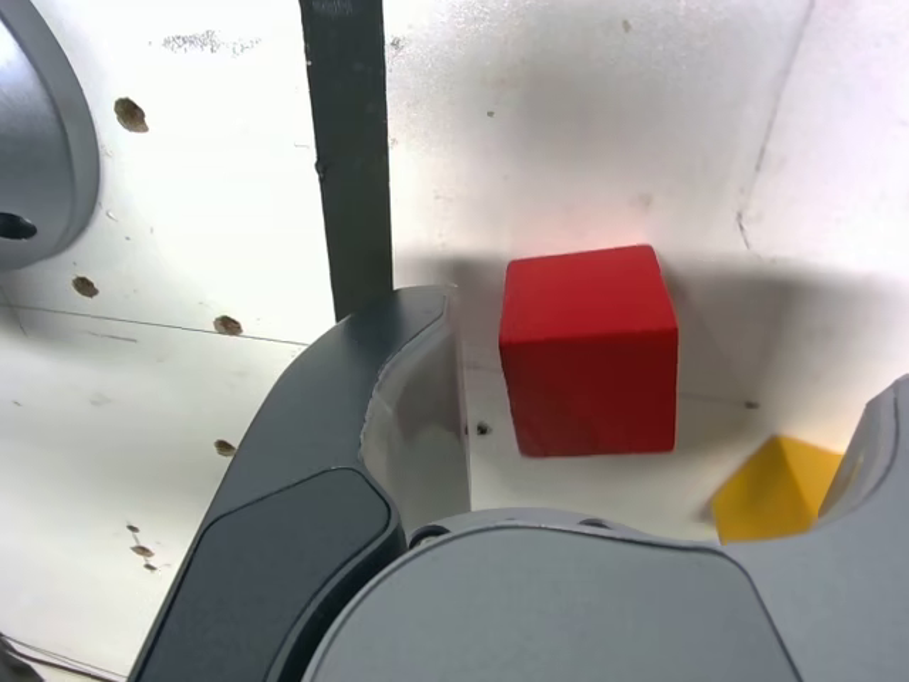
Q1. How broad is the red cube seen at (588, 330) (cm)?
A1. 3.9 cm

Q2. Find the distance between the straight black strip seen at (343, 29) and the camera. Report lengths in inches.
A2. 5.1 in

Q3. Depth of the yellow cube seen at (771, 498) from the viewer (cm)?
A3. 17.7 cm

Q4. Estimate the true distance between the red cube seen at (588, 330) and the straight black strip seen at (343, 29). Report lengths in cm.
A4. 9.1 cm

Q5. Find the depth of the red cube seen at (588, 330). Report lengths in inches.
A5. 4.9 in

